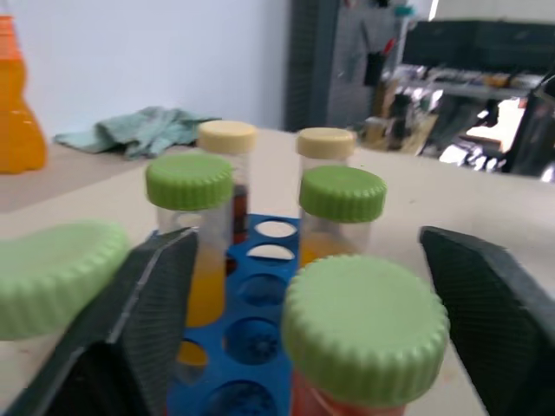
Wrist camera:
Relative to the camera, is the spot at (x=370, y=261) farther off than the red-filled tube at (x=363, y=347)?
yes
What is the distance between the camera and the blurred green cap at (x=52, y=272) in m? Digits only.
0.063
Which is the far one, the spot at (x=244, y=268) or the spot at (x=46, y=264)?
spot at (x=244, y=268)
